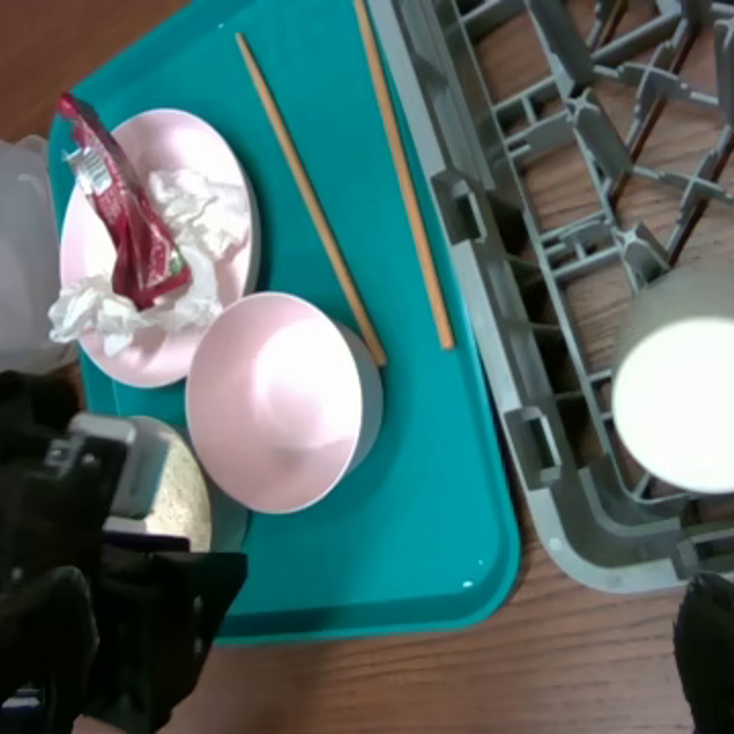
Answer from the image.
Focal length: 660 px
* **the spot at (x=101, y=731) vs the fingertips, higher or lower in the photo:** lower
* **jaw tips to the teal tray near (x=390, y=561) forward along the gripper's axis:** 23 cm
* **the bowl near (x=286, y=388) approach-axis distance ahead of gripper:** 29 cm
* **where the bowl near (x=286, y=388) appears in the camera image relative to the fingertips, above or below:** above
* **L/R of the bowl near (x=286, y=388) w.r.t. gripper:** left
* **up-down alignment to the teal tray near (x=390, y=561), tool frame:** down 19 cm
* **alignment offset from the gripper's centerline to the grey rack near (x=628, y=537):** right 10 cm; down 10 cm
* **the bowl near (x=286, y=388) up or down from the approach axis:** down
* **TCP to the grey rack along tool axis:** 13 cm
